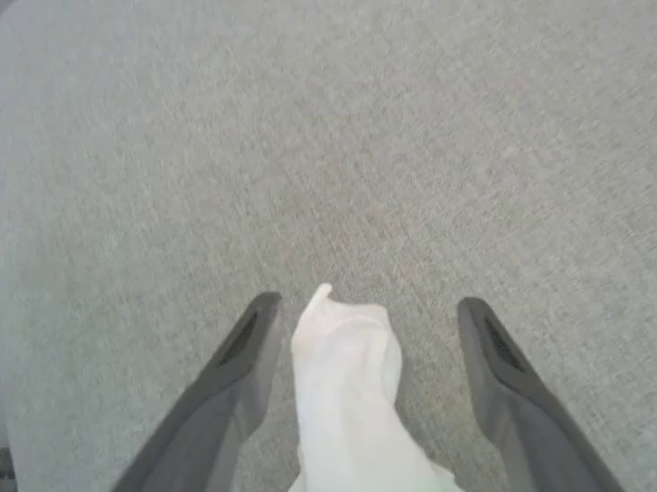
Q1. Do you think pixel (x=61, y=398) or pixel (x=427, y=415) is closer to the camera?
A1. Pixel (x=427, y=415)

Q2. which one is more distant pixel (x=648, y=324) or pixel (x=438, y=35)
A2. Pixel (x=438, y=35)

Q3. which of pixel (x=247, y=422) and pixel (x=155, y=104) does the camera see from farther away
A3. Pixel (x=155, y=104)

